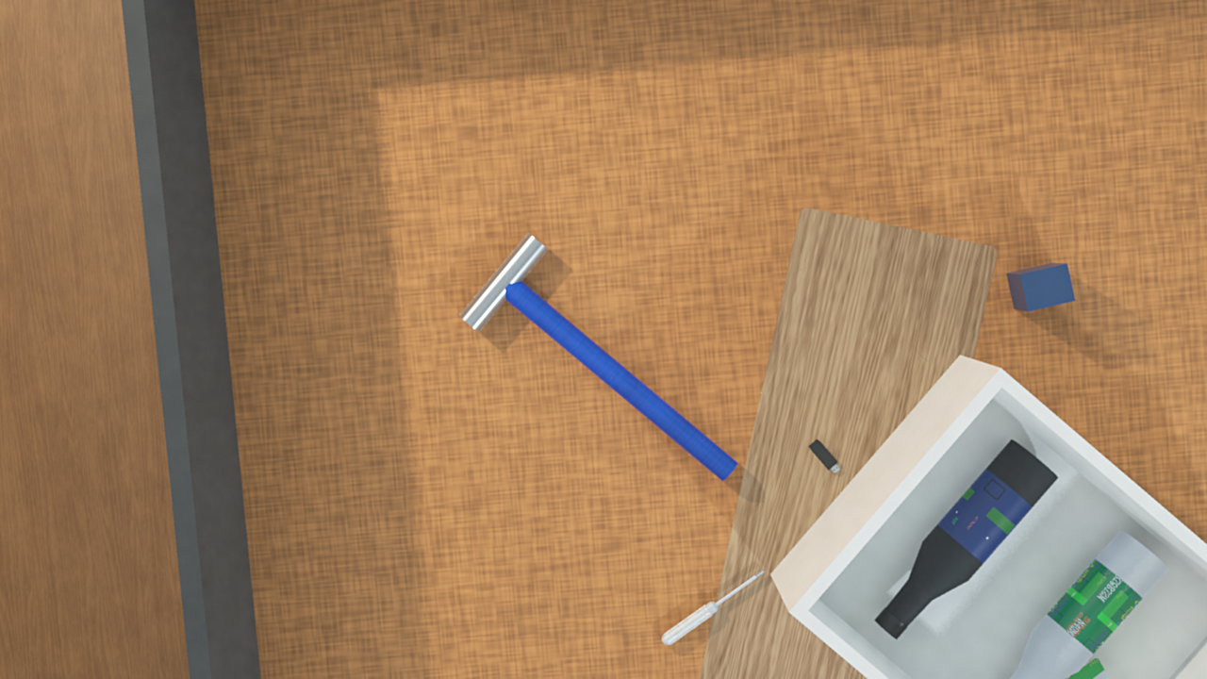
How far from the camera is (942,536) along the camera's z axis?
160.2 cm

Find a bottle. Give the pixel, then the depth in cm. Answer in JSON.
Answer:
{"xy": [969, 533], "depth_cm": 159.0}

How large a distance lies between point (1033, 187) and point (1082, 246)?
0.259 ft

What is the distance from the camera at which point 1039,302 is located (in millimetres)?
1583

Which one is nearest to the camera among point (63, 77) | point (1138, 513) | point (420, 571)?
point (1138, 513)

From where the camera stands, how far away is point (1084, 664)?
65.26 inches

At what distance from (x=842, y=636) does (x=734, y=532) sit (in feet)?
0.60

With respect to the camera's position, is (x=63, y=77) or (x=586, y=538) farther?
(x=63, y=77)

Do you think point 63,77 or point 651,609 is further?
point 63,77

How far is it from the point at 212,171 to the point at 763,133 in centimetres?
56.6

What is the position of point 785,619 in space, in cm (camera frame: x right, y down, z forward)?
(19.0, 29.2, 165.9)

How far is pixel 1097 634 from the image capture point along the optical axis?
159.7 cm

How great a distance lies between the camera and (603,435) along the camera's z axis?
5.406 feet

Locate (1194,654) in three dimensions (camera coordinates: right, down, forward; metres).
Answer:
(0.613, 0.326, 1.650)

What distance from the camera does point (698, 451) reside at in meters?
1.62

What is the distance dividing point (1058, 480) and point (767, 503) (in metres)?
0.30

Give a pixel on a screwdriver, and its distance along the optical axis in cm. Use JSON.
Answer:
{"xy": [700, 616], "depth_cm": 164.7}

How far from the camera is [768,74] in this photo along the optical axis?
1.62 meters

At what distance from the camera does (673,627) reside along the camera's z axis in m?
1.65
